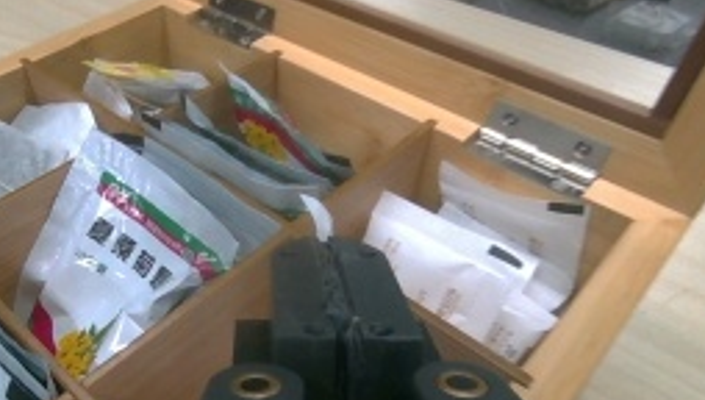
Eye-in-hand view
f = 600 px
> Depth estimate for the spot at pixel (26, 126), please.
About 207 millimeters.
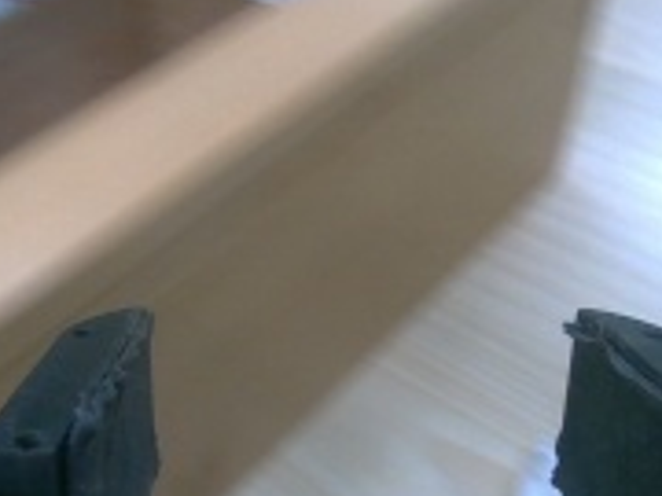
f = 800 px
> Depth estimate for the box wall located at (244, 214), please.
About 128 millimeters.
